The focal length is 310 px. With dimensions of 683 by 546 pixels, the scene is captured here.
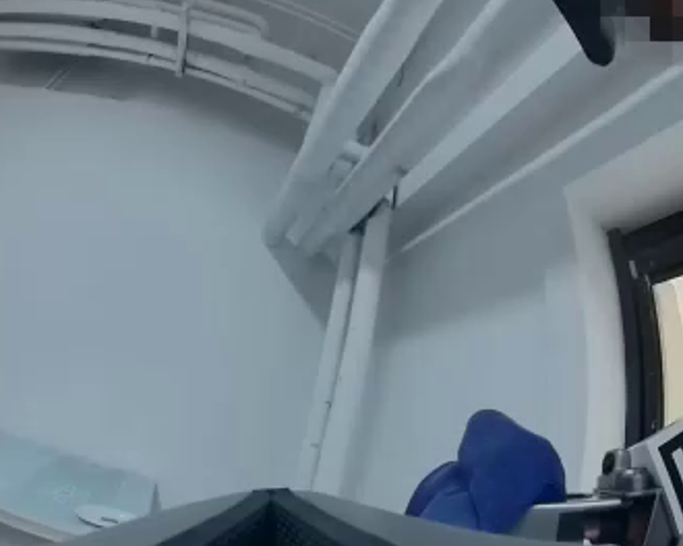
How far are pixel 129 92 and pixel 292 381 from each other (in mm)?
1974

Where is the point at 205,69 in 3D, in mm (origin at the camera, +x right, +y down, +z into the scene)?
(-659, -1126, 1476)

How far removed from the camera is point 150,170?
4.724ft

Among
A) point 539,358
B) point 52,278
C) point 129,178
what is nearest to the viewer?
point 539,358

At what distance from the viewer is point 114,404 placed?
98.3 centimetres

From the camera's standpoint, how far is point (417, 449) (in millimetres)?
887

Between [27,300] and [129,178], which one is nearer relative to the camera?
[27,300]

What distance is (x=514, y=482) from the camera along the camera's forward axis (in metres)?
0.17

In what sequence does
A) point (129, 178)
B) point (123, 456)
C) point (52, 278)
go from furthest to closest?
1. point (129, 178)
2. point (52, 278)
3. point (123, 456)

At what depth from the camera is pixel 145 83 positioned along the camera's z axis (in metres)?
1.64

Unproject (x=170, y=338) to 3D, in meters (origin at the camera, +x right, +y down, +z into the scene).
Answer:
(-0.737, 0.268, 1.198)

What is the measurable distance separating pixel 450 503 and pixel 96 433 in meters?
1.37

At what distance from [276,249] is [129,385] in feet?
3.20

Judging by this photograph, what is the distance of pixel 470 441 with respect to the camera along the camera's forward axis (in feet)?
0.72

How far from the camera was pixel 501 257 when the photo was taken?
920mm

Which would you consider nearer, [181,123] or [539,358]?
[539,358]

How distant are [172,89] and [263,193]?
37.29 inches

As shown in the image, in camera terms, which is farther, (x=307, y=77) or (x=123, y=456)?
(x=307, y=77)

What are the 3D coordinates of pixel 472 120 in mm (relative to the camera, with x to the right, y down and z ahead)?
(441, -506, 1020)

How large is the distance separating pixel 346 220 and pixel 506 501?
3.930 feet

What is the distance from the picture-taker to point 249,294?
1.45m

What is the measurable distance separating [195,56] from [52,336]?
156.3 centimetres

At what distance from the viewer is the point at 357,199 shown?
119.9 centimetres
